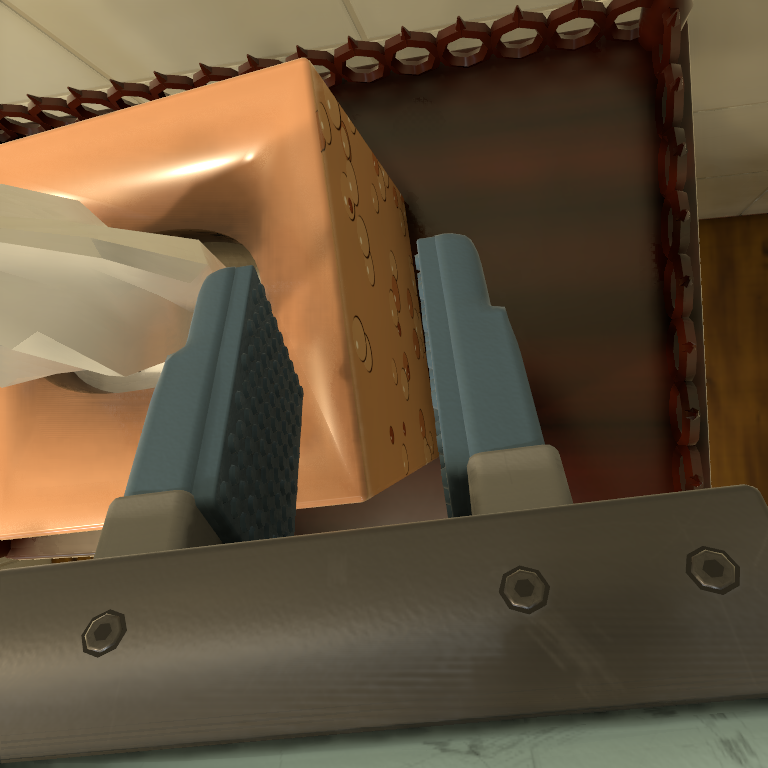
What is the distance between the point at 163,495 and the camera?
3.24 inches

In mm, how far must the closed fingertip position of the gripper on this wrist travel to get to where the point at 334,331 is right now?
27

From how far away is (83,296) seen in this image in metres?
0.124

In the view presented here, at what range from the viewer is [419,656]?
59 millimetres

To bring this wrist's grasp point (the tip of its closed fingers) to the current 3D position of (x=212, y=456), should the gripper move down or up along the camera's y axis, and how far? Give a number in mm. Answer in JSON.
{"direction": "down", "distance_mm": 23}

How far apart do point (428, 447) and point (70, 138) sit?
156mm

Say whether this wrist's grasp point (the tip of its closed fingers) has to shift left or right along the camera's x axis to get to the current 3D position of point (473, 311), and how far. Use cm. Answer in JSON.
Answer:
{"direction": "right", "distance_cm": 2.0}

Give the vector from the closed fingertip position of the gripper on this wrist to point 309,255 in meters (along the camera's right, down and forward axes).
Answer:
(-0.013, -0.020, 0.029)

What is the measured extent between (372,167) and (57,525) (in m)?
0.150

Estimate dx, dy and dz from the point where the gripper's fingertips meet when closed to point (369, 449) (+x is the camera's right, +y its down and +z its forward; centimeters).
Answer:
(0.3, 2.9, 3.2)

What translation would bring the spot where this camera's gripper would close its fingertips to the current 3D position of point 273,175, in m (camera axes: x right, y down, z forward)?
(-0.022, -0.041, 0.031)

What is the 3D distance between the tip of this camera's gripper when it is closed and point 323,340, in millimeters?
29

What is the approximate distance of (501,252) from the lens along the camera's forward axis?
0.264 metres

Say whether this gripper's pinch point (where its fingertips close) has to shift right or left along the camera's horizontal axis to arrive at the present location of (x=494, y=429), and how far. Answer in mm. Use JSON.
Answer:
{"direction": "right", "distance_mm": 21}

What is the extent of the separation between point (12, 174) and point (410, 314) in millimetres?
139

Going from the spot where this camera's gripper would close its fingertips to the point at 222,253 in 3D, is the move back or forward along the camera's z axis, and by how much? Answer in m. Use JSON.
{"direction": "forward", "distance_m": 0.051}

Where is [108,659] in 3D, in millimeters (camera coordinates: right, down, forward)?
(-28, 28, 63)

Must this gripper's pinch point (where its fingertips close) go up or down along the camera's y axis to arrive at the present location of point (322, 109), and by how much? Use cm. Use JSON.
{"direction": "up", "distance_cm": 6.0}

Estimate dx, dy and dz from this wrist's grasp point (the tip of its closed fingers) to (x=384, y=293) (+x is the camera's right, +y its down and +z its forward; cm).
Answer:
(0.7, -1.7, 7.7)

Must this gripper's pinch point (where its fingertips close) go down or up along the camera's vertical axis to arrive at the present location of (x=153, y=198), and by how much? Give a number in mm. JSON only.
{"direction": "up", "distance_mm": 38}
